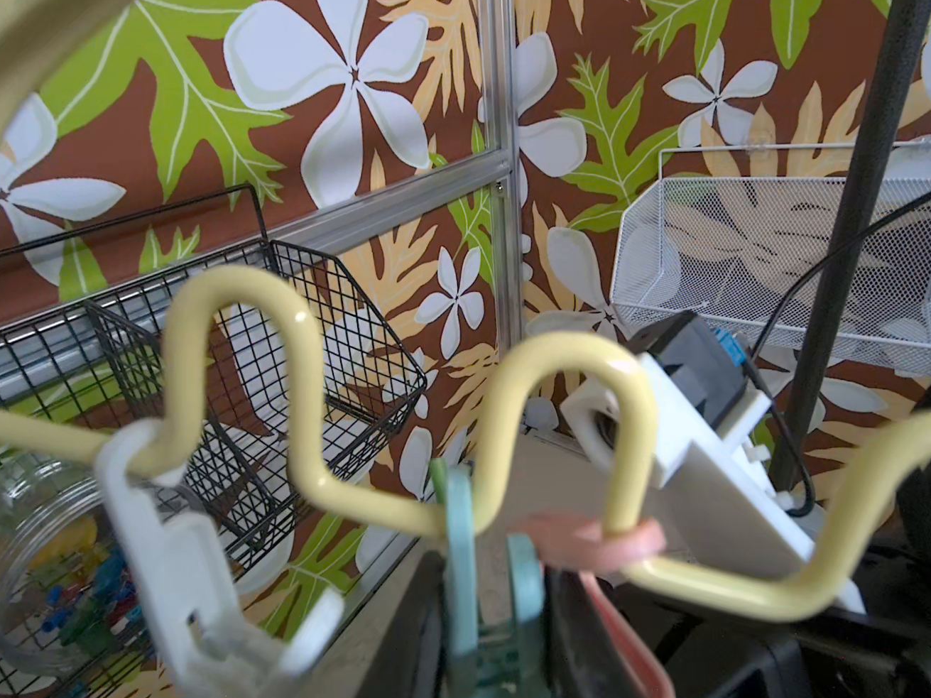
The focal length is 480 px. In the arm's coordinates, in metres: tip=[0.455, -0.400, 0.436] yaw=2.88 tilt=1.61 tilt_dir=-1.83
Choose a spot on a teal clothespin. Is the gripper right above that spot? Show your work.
Teal clothespin: at (461, 554)
Going straight down, the gripper lands at: (500, 579)
Gap right in the image ≈ -0.005 m
Gap up in the image ≈ -0.012 m, after correcting for the viewing angle (in raw pixels, the point is above the landing spot)
Image right, in the arm's axes = (cos(yaw), sin(yaw)) = (cos(2.88), sin(2.88)) = (-0.966, 0.259)
Image up, in the arm's axes = (-sin(yaw), cos(yaw)) = (-0.259, -0.966)
Move = gap right * image right + gap up * image up = -0.005 * (-0.966, 0.259) + (-0.012) * (-0.259, -0.966) = (0.008, 0.010) m
New position = tip + move = (0.455, -0.400) + (0.008, 0.010) = (0.463, -0.390) m
Distance to move = sqrt(0.008^2 + 0.010^2) = 0.013 m
Lined up (within 0.02 m)? 0.013 < 0.02, so yes
